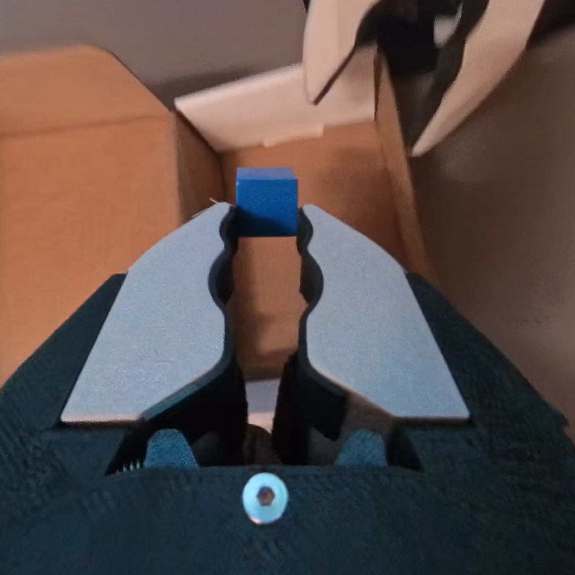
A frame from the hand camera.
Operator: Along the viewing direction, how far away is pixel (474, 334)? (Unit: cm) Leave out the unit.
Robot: 8
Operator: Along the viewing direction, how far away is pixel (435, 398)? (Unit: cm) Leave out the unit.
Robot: 7
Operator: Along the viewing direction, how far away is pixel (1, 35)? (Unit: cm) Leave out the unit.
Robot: 26
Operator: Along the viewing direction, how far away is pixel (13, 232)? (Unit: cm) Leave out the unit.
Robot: 17
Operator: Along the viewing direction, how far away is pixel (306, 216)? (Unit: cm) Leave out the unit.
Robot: 12
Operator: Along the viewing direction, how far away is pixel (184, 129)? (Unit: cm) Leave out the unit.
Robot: 19
